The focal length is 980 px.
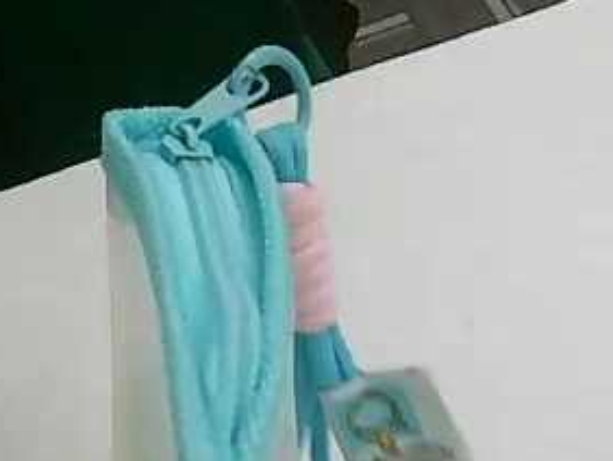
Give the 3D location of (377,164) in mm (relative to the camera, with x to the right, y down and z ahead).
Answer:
(29, -27, 413)

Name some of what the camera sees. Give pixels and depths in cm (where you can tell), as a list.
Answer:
- pouch [201,325]: 13.9 cm
- small tag [396,427]
- pink bead [305,257]

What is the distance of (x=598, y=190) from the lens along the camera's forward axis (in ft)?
1.29

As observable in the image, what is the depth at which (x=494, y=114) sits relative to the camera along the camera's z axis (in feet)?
1.38

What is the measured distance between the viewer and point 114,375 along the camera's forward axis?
0.37 metres

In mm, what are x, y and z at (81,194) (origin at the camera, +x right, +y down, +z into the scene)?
(-96, -15, 421)

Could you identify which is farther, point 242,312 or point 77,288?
point 77,288

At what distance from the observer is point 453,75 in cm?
43.6

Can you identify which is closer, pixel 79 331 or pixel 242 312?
pixel 242 312

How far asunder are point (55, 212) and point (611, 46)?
24.6cm

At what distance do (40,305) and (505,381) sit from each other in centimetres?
18.4

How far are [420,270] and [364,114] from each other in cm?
8.4

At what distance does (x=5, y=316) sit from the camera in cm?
38.9

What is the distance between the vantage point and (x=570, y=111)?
1.368ft

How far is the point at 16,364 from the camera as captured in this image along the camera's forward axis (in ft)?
1.23

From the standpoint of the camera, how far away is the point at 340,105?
43.4cm
